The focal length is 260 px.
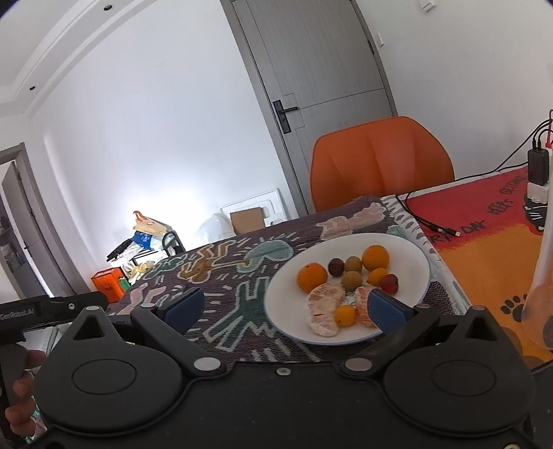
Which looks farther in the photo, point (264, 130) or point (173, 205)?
point (173, 205)

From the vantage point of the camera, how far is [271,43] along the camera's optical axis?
55.37 inches

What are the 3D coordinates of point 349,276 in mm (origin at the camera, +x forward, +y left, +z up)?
(320, -83, -60)

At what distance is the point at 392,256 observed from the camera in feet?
1.070

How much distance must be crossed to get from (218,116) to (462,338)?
185.3cm

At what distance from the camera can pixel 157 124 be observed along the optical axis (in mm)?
1670

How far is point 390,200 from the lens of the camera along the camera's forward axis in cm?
53.2

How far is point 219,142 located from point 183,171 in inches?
14.50

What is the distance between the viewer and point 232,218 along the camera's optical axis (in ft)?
6.159

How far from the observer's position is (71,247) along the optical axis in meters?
2.046

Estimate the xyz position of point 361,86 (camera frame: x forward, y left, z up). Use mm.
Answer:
(1488, -515, 963)

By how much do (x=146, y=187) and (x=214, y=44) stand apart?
4.079 ft

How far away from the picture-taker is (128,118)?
165.0cm

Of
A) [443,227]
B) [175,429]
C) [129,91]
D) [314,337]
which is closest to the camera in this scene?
[175,429]

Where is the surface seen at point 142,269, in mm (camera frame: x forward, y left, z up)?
(1846, 1157, -331)

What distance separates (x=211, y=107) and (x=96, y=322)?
6.024ft

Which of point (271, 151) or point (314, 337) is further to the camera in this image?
point (271, 151)

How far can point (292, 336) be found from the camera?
0.240 m

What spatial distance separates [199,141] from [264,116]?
506 mm

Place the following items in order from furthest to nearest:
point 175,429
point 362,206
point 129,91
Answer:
point 129,91
point 362,206
point 175,429

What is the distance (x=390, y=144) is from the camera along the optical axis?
0.770 meters

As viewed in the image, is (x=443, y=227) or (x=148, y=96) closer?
(x=443, y=227)

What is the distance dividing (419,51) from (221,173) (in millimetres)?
1504
